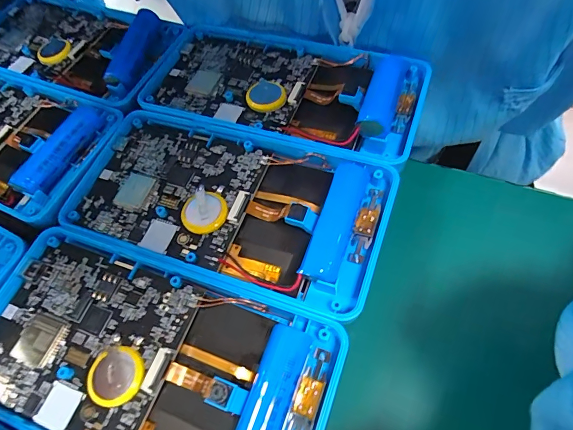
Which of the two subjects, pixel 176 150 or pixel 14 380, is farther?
pixel 176 150

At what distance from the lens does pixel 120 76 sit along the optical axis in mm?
210

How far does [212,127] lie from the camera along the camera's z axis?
7.44 inches

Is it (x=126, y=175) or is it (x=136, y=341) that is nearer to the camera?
(x=136, y=341)

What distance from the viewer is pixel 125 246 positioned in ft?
0.540

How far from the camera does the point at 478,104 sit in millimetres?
217

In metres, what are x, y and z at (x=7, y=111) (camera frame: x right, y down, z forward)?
(-0.156, -0.058, 0.217)

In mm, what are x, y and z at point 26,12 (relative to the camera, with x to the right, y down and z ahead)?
(-175, -136, 260)

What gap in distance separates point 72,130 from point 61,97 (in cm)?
4.1

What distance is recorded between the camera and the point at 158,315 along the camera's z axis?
15.0cm

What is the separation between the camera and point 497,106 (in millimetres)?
209

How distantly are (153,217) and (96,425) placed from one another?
82 millimetres

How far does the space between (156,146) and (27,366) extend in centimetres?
10.7

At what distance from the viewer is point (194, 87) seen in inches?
8.10

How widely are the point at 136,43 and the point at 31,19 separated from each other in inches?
3.94

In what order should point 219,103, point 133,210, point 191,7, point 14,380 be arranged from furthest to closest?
point 191,7, point 219,103, point 133,210, point 14,380

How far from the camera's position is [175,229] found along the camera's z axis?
168 mm

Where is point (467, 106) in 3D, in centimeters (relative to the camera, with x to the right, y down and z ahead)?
(10.4, -6.2, 22.3)

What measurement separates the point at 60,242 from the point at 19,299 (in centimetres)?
2.8

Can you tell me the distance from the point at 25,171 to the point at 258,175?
4.29 inches

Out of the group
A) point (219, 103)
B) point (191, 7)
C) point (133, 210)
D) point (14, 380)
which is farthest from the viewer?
point (191, 7)

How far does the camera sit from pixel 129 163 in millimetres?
189

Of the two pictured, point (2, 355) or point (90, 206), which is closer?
point (2, 355)
